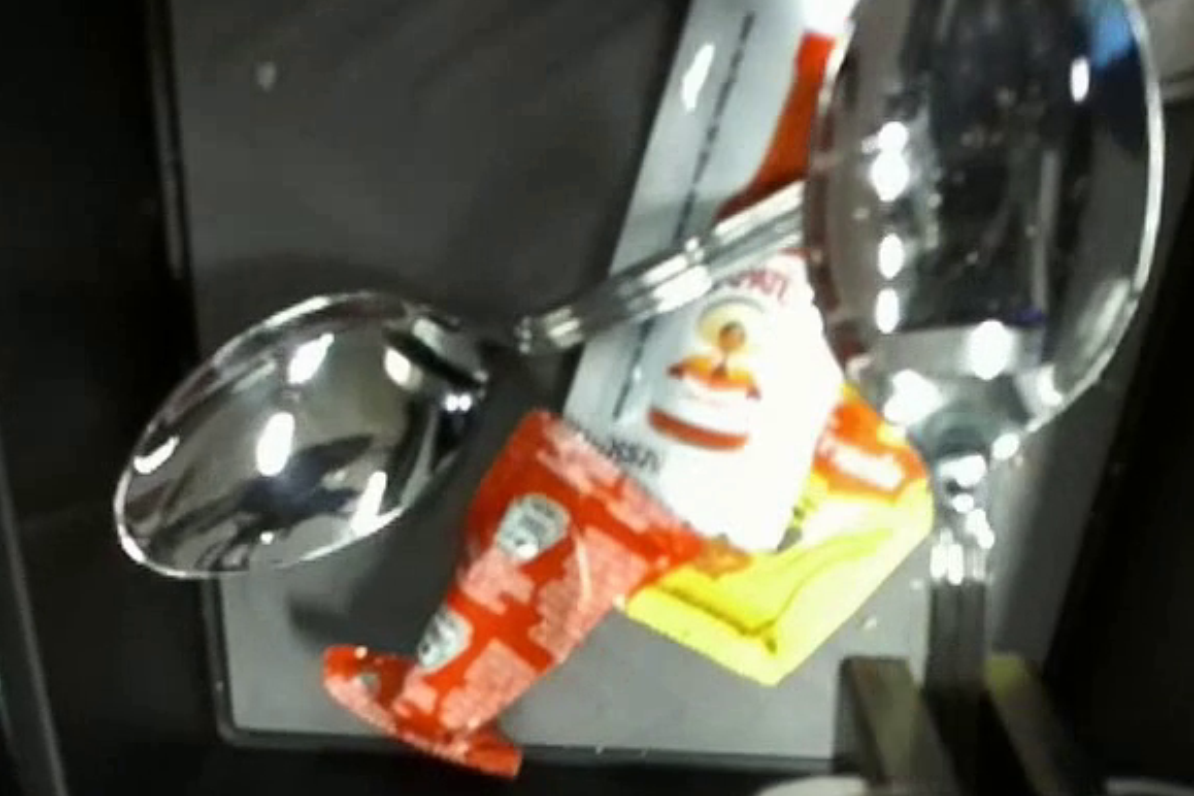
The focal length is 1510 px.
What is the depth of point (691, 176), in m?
0.196
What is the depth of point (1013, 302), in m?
0.168
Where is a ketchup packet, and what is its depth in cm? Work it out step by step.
Pixel: (576, 539)
Endpoints: (399, 737), (623, 473)
Apparent span = √((623 - 399)² + (737 - 473)²) = 346 px
Actual span ≈ 5.4 cm
Depth = focal length × actual span / apparent span = 1510 × 5.4 / 346 = 23.6 cm
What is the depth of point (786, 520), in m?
0.221
